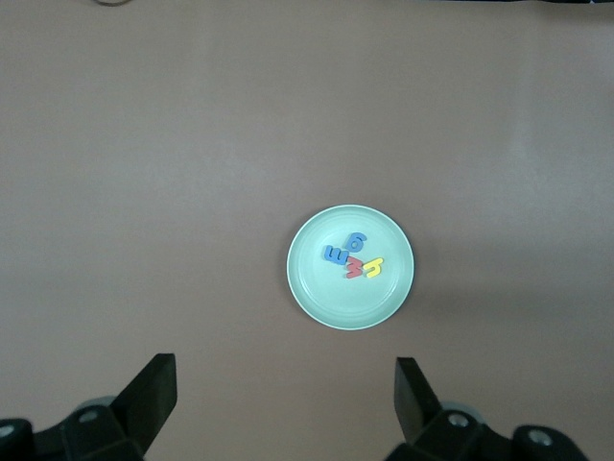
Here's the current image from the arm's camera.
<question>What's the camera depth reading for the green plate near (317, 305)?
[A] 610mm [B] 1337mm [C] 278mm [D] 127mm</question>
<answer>A</answer>
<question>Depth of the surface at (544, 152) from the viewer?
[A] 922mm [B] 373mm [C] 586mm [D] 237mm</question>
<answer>C</answer>
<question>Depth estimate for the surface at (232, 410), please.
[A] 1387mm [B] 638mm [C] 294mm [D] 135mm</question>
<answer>B</answer>
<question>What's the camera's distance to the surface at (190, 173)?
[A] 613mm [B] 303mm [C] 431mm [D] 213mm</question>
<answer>A</answer>
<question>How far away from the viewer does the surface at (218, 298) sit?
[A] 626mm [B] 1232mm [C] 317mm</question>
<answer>A</answer>
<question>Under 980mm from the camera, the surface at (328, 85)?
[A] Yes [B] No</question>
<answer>A</answer>
